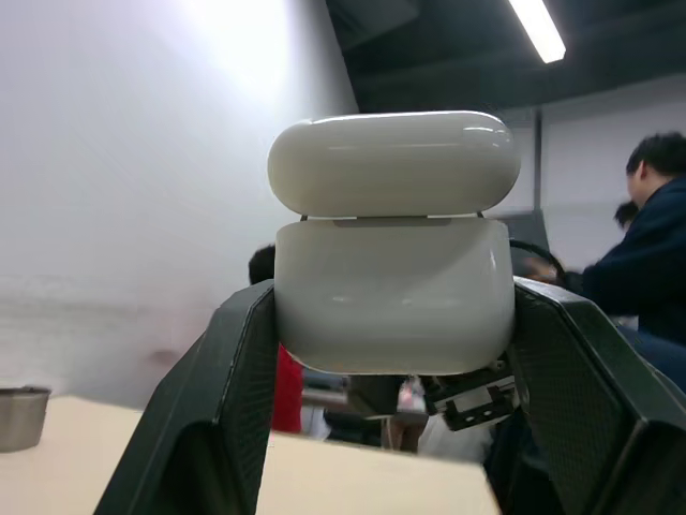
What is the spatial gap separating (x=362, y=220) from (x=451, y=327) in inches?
1.19

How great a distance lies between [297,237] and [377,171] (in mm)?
23

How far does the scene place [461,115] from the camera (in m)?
0.09

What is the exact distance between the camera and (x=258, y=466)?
2.90 inches

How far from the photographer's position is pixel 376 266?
0.09 meters

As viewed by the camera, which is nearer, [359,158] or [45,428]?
[359,158]

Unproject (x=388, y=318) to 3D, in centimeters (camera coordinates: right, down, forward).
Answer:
(0.9, 1.2, 8.8)

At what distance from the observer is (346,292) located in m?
0.09

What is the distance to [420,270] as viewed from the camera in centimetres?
9.0

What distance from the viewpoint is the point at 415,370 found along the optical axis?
0.09 m

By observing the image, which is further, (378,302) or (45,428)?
(45,428)

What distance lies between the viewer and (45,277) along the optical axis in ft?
2.66

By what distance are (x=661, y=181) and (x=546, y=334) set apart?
118.5 centimetres

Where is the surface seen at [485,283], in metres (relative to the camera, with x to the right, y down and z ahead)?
(0.029, 0.005, 0.087)

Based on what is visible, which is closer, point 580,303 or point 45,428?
point 580,303

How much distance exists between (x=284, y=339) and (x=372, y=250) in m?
0.03

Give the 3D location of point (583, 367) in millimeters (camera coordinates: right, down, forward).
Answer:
(37, 17, 65)

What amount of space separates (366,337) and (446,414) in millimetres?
156

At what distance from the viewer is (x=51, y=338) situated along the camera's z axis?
81.9 cm

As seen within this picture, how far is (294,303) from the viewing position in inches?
3.58

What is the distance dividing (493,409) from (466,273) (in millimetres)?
151
